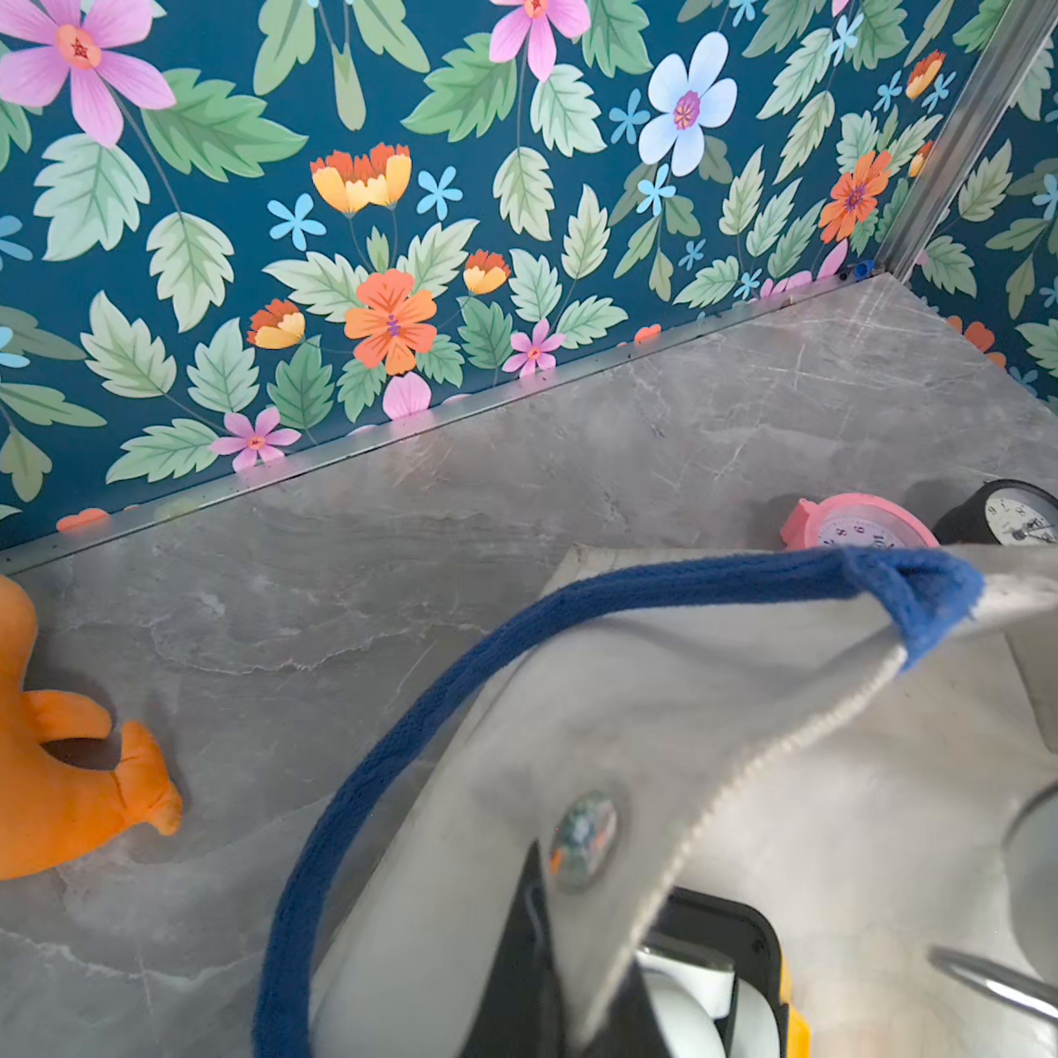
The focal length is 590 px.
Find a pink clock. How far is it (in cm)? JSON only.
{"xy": [860, 519], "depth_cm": 44.9}
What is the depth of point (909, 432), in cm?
54.6
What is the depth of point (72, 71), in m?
0.279
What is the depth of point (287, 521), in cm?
44.1
